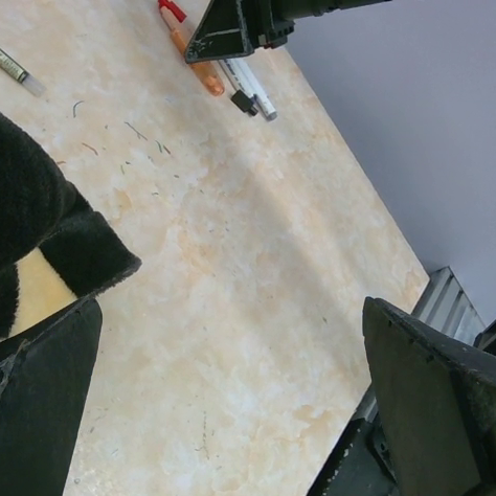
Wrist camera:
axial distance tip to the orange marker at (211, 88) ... 37.6 cm
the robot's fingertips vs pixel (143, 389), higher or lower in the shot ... higher
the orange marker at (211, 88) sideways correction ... left by 2.1 cm
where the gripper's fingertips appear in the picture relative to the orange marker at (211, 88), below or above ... below
